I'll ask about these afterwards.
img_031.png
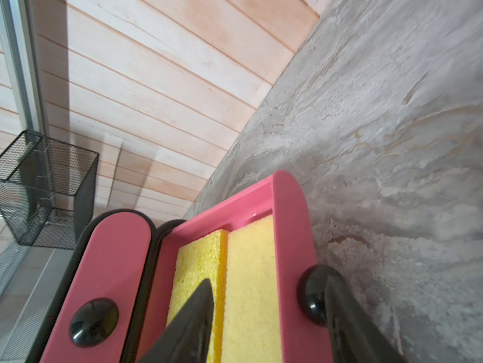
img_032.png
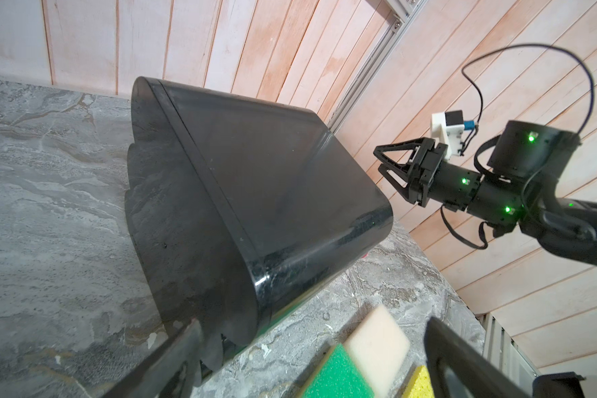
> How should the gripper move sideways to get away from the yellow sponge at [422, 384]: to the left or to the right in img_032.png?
Left
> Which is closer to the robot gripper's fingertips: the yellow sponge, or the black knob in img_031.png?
The yellow sponge
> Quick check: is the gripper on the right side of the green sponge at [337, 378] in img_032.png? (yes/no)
No
